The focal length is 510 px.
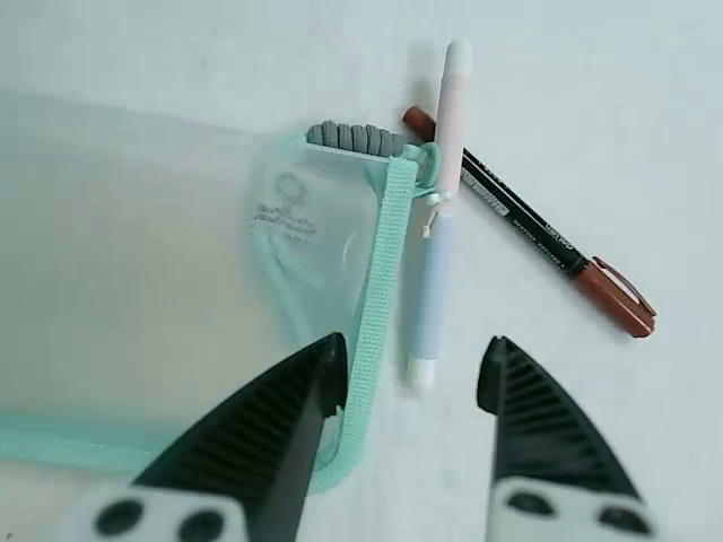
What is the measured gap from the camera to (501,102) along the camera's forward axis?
226mm

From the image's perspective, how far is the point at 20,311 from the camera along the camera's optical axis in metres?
0.195

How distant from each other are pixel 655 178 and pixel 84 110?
0.246m

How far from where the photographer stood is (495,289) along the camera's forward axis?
22.2cm

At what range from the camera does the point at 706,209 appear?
239 millimetres

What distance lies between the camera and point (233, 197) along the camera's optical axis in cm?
20.7

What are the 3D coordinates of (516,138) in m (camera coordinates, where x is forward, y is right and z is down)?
(0.227, 0.071, -0.055)

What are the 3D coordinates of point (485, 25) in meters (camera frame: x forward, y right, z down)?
(0.226, 0.057, -0.104)

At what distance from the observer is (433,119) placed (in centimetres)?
22.0

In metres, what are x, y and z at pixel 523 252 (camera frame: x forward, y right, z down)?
(0.225, 0.074, -0.005)

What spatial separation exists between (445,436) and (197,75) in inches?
7.05

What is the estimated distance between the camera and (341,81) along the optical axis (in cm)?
21.5

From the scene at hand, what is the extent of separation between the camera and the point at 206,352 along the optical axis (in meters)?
0.203

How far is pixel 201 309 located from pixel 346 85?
11.0 cm

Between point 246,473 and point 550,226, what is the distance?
17.7cm

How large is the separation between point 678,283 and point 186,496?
23.5 centimetres

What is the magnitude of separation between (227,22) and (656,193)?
202mm

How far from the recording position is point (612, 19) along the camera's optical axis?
0.236 metres
